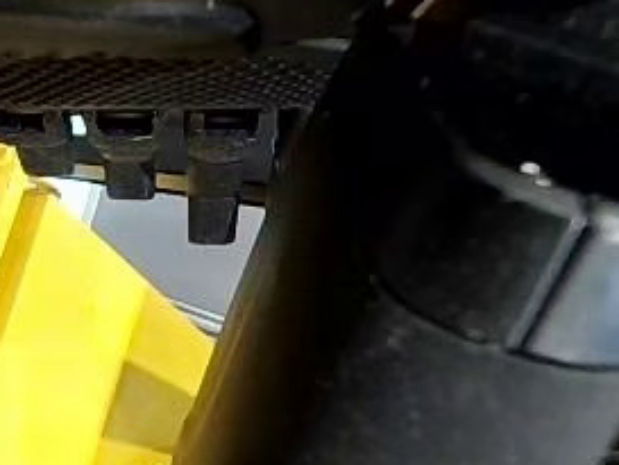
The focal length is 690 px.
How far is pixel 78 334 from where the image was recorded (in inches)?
10.67

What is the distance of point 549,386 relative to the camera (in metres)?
0.063

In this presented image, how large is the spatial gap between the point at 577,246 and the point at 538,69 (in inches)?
0.56

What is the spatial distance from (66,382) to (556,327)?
24.6 centimetres

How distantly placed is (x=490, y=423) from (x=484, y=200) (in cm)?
2.1

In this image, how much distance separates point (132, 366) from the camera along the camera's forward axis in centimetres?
32.4

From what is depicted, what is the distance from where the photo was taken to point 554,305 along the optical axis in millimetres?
59

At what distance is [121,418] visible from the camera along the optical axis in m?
0.322

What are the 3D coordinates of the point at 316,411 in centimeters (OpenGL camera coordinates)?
(0.0, -1.7, -6.6)

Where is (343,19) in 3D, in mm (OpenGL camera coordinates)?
(2, 18, -58)

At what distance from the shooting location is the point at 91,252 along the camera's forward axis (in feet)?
0.886

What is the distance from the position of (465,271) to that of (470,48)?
0.018 m

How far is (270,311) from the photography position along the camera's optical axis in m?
0.070

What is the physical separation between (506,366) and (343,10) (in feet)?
0.107

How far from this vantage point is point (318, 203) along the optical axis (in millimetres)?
65

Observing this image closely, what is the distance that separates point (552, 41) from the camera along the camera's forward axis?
0.059m

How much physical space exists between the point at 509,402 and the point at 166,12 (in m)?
0.044

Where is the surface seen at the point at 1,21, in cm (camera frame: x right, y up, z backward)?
(-2.6, 1.8, -5.3)
